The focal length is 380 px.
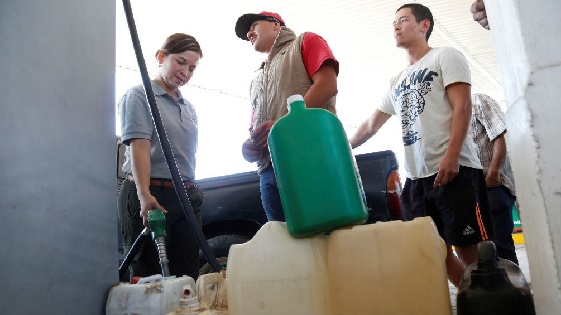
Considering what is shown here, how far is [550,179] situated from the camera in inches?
28.9

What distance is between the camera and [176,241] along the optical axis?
5.94ft

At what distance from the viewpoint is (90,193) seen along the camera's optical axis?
1.17 meters

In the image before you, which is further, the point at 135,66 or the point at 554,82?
the point at 135,66

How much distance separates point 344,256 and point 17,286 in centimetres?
83

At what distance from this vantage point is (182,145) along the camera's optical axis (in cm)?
197

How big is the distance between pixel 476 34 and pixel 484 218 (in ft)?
24.2

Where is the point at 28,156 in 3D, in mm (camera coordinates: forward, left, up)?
(1030, 687, 3)

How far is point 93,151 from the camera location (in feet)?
3.95

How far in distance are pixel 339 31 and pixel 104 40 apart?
20.7 ft

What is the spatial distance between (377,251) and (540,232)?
33 cm

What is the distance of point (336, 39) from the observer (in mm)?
7344

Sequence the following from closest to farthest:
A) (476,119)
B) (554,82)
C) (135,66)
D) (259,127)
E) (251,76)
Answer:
(554,82), (259,127), (476,119), (135,66), (251,76)

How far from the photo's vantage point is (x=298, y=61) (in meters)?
1.85

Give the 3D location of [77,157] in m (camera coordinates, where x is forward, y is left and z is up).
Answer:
(1.15, 0.62, 0.00)

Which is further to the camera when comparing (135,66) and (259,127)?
(135,66)

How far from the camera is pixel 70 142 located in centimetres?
113

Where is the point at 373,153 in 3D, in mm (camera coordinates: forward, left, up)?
(2455, -606, 25)

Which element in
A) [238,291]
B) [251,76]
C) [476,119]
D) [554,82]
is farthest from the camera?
[251,76]

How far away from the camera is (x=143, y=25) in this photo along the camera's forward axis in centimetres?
604

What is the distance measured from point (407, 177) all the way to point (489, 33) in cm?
738

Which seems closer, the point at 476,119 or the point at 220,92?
the point at 476,119

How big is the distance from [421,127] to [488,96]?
5.51 feet
